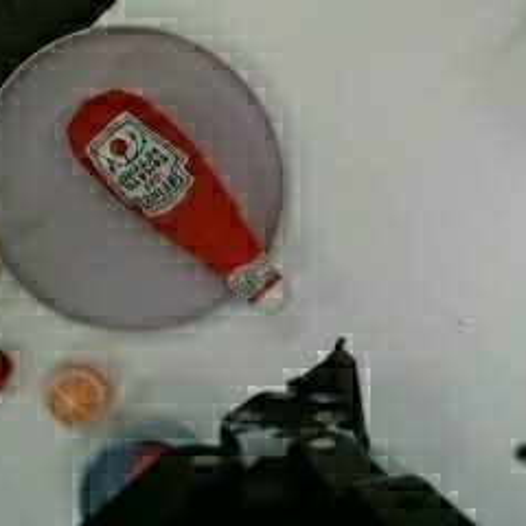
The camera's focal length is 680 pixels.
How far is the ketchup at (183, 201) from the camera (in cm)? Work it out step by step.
Actual size ≈ 6.1 cm
Endpoints: (157, 228), (213, 173)
Size in the image = √((213 - 157)² + (228 - 173)²) = 78 px
Distance = focal length × actual size / size in the image = 680 × 6.1 / 78 = 53.2 cm
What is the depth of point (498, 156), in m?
0.570
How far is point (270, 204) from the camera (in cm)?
55.7
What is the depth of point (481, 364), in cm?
56.6
